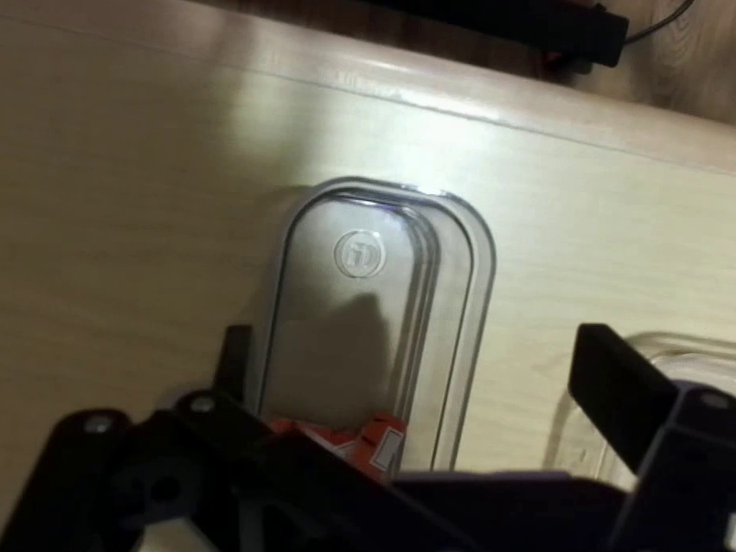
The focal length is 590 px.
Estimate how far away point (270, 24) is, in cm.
24.5
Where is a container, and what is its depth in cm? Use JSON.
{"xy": [370, 330], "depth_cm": 26.8}
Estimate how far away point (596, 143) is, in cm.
26.7
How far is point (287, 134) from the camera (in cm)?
25.2
